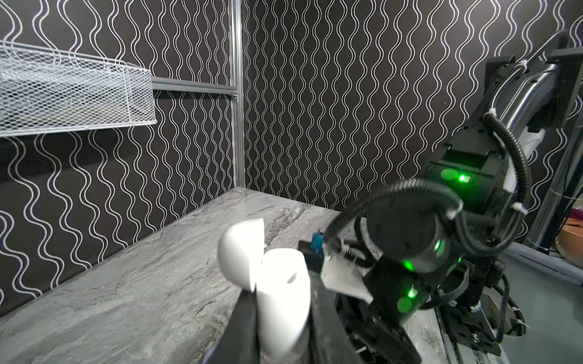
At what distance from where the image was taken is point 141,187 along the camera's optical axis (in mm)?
584

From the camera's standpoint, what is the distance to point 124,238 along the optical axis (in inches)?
22.00

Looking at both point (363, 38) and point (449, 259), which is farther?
point (363, 38)

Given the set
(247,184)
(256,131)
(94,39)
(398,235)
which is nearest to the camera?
(398,235)

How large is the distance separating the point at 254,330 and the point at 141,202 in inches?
26.06

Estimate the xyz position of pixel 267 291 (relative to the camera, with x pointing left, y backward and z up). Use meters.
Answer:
(0.007, -0.071, -0.040)

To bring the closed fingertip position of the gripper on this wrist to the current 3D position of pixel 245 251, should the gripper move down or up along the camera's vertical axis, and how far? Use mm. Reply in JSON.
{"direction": "up", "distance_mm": 23}

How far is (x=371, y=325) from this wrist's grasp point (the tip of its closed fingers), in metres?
0.164

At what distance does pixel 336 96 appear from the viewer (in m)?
0.715

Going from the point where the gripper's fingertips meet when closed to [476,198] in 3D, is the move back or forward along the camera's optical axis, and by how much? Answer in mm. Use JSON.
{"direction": "forward", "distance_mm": 119}

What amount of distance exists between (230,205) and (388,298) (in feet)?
2.121

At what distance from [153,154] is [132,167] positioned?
6.6 cm

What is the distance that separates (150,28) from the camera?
0.552 meters

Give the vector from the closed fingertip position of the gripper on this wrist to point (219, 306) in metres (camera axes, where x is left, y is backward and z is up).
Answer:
(0.131, -0.303, -0.197)

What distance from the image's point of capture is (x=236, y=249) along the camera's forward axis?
0.251ft

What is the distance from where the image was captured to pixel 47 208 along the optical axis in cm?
41.9

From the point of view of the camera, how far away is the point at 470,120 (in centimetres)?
27.9

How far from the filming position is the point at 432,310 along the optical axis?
1.333 feet

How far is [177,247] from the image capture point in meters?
0.547

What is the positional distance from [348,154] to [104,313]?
0.734 meters

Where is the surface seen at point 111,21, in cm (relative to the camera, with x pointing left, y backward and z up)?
(41.0, -47.5, 32.4)

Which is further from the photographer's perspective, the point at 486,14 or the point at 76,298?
the point at 486,14

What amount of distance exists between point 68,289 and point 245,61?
32.57 inches

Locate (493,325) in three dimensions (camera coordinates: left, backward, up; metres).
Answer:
(-0.381, -0.377, -0.267)

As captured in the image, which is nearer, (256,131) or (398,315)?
(398,315)

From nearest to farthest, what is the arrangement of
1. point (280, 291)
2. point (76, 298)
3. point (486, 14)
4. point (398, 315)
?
point (280, 291), point (398, 315), point (76, 298), point (486, 14)

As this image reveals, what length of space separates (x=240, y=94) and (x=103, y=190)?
1.891ft
